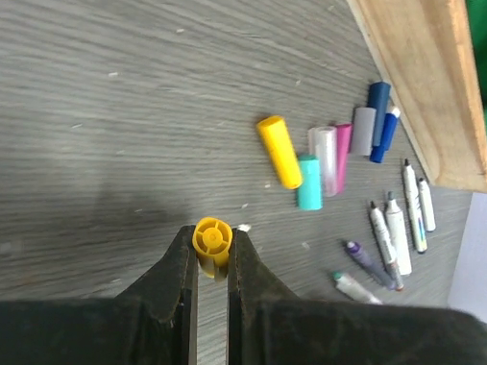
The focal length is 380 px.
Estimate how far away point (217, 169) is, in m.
0.166
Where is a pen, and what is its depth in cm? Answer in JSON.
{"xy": [417, 222], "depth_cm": 35.9}
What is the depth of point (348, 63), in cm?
22.6
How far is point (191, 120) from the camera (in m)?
0.150
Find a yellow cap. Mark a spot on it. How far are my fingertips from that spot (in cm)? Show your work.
Where the fingertips would meet: pixel (209, 237), depth ≈ 14.9 cm
Yellow cap: pixel (271, 128), depth ≈ 17.1 cm
Ahead = object depth − fingertip depth = 17.1 − 14.9 = 2.2 cm
Right of the fingertips ≈ 2.8 cm
Down from the fingertips ≈ -4.7 cm
Total distance = √(ahead² + right² + down²) = √(2.2² + 2.8² + (-4.7)²) = 5.9 cm
